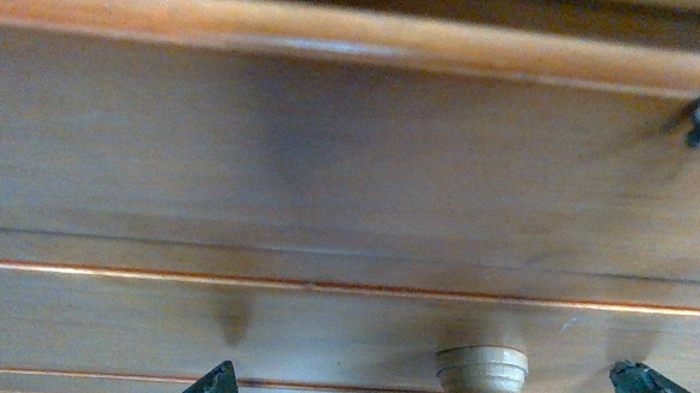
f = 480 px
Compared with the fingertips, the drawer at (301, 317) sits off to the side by 0.022 meters to the left.
